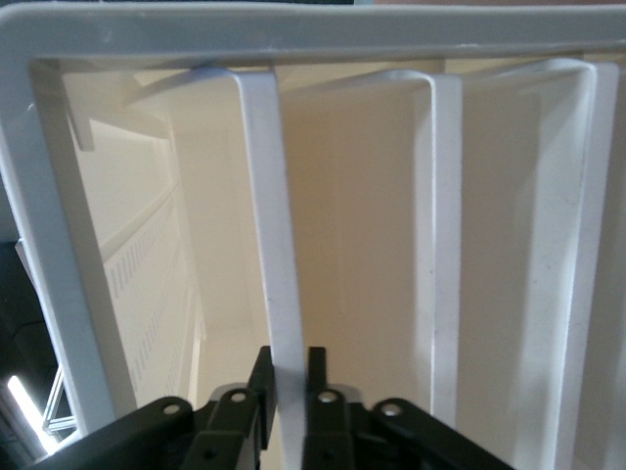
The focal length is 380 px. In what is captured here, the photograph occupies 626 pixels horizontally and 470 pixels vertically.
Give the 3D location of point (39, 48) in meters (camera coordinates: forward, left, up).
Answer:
(0.099, 0.072, 0.050)

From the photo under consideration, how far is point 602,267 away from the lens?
20.5cm

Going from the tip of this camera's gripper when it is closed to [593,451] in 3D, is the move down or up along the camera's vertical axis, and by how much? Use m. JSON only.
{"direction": "down", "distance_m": 0.074}

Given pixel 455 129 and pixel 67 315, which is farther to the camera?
pixel 455 129

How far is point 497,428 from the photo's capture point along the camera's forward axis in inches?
8.90

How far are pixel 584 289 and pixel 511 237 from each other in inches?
1.63

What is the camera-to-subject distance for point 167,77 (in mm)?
128

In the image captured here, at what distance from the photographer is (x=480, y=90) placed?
17.2 cm

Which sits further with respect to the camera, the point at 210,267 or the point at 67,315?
the point at 210,267

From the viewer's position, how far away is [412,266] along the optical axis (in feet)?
0.570

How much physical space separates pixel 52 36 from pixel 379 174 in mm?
130

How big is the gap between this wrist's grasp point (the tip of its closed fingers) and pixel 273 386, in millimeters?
27

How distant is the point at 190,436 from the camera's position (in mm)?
108

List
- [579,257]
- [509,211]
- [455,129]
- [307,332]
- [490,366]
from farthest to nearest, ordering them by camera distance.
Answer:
[307,332], [490,366], [509,211], [579,257], [455,129]

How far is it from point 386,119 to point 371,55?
46mm

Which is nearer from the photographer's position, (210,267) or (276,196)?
(276,196)

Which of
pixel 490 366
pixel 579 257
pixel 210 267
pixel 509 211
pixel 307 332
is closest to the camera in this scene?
pixel 579 257

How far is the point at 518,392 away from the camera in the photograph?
8.38 inches

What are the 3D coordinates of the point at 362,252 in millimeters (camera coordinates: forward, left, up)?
(207, -25, -7)

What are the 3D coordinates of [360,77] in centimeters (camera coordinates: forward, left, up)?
(14.2, -1.7, 6.1)

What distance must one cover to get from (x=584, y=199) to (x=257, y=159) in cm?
14.2

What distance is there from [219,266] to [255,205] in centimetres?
38.5

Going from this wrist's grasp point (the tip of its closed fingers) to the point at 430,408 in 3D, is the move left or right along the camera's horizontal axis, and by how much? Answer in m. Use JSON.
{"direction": "right", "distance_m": 0.062}

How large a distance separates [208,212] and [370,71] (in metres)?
0.358

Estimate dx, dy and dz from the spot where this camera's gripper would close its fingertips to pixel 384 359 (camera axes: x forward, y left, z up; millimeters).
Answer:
(45, -48, -4)

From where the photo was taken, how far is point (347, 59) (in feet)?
0.410

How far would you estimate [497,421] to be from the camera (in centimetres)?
22.5
